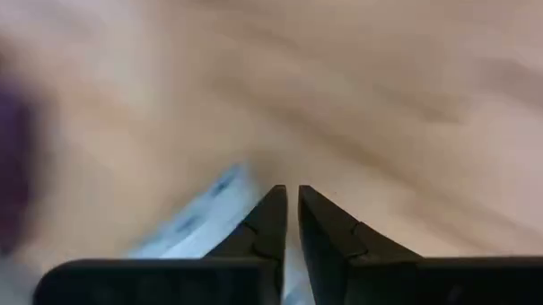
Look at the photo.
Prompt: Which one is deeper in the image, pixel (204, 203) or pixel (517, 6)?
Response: Pixel (204, 203)

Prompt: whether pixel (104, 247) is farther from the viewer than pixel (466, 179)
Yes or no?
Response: Yes

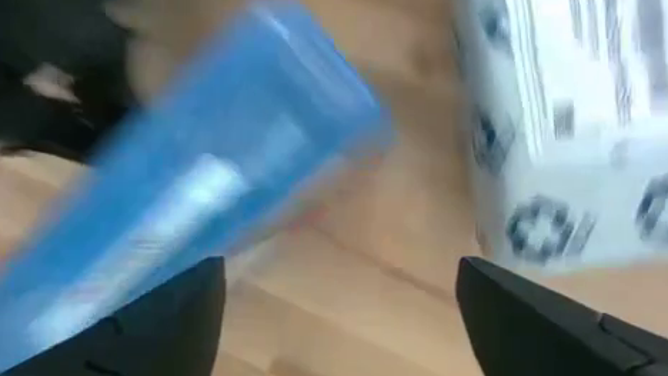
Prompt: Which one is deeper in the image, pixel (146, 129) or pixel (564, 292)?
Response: Pixel (564, 292)

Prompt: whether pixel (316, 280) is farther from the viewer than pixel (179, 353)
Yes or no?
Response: Yes

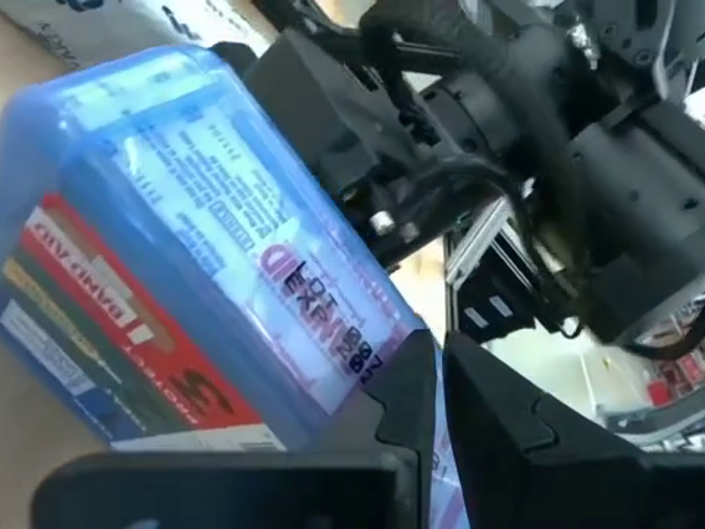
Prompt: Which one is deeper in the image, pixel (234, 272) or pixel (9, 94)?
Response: Pixel (9, 94)

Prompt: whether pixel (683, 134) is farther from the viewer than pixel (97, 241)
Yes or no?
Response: Yes

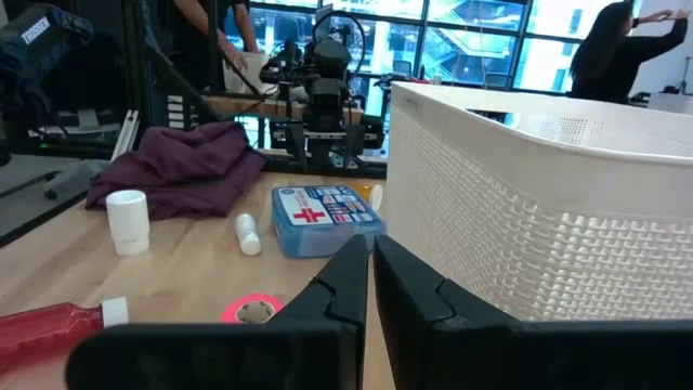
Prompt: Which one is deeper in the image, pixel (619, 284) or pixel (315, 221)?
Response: Pixel (315, 221)

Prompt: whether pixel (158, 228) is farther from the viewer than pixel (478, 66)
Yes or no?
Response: No

